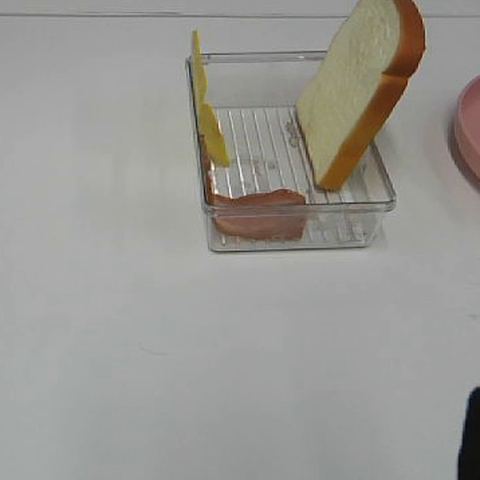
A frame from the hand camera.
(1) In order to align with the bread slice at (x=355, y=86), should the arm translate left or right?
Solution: Right, as far as I can tell.
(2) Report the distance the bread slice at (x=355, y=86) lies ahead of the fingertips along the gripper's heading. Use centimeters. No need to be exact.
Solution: About 39 cm, forward only.
